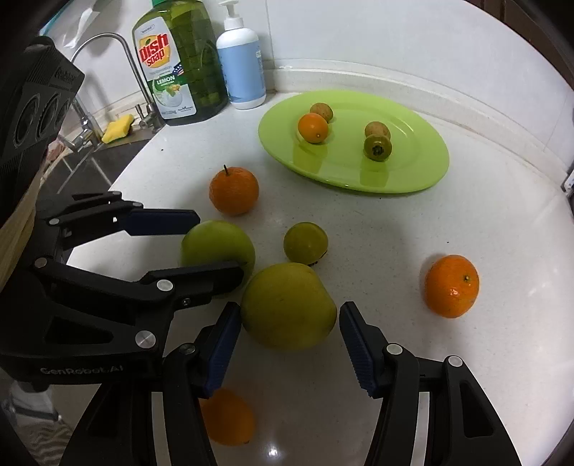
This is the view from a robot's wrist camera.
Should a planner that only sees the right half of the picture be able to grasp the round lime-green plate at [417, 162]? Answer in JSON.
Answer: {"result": "yes"}
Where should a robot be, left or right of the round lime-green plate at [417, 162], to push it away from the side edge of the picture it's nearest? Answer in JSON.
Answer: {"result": "right"}
